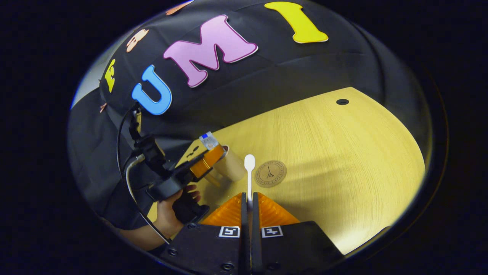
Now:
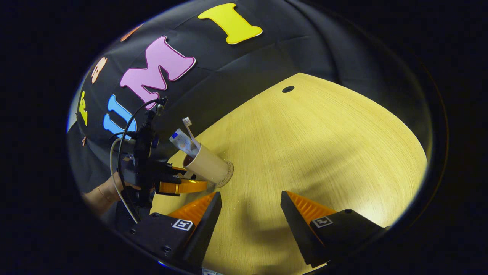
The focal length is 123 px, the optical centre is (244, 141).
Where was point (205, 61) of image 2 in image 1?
[267, 52]
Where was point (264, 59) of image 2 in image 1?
[324, 65]
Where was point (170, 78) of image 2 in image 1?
[225, 59]
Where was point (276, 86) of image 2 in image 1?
[329, 94]
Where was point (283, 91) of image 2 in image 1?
[337, 102]
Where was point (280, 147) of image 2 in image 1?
[337, 158]
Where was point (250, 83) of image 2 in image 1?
[306, 85]
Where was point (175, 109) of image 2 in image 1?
[221, 92]
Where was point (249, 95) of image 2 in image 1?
[301, 97]
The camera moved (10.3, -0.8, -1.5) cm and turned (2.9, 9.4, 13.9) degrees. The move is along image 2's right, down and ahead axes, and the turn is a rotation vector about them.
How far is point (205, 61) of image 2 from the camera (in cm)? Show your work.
In image 1: (267, 52)
Lens distortion: too large to triangulate
Estimated depth ≈ 40.8 cm
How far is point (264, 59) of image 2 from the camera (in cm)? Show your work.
In image 1: (324, 65)
Lens distortion: too large to triangulate
Estimated depth ≈ 44.0 cm
